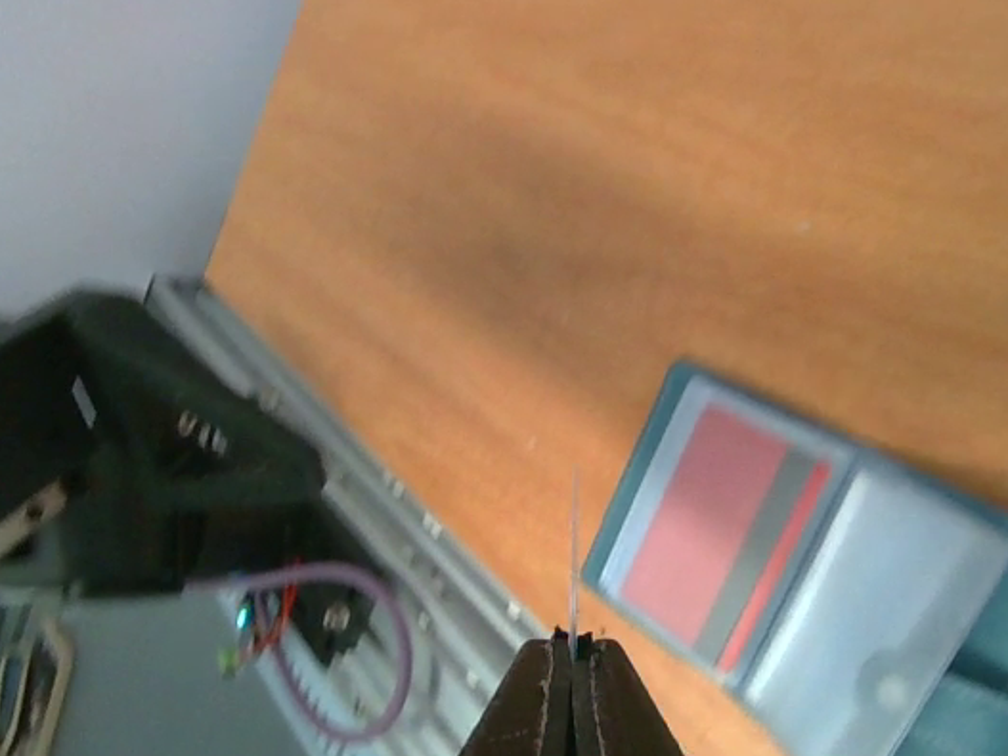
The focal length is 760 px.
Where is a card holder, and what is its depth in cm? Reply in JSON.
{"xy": [875, 609], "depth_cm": 22.7}
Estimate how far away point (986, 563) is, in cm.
20.7
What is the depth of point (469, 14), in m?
0.421
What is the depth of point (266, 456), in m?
0.198
